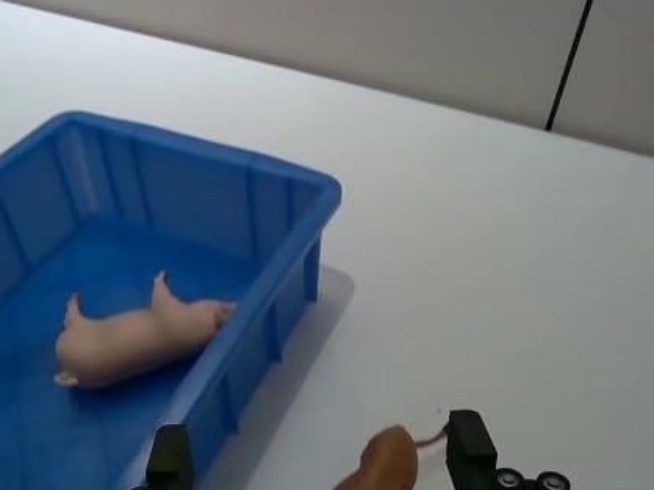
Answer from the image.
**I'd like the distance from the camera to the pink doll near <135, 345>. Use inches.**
11.3 inches

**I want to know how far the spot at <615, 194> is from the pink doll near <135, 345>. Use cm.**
34.5 centimeters

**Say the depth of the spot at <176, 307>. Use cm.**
30.0 centimeters

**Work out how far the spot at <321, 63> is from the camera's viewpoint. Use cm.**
56.9 centimeters

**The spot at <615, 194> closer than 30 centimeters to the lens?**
No

